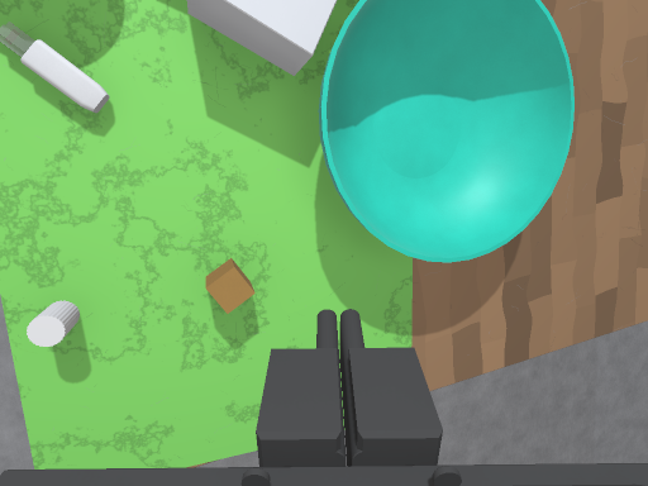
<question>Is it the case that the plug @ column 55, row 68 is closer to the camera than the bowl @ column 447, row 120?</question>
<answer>Yes.</answer>
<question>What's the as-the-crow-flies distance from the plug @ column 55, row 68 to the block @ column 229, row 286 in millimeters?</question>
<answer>154</answer>
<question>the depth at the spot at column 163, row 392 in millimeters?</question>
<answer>268</answer>
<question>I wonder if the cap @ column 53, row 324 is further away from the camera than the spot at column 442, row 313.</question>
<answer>No.</answer>
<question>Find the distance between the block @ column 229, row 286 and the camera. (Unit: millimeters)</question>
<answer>241</answer>
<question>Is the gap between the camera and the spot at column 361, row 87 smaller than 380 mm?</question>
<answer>Yes.</answer>
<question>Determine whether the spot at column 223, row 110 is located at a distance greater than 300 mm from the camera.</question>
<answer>No.</answer>
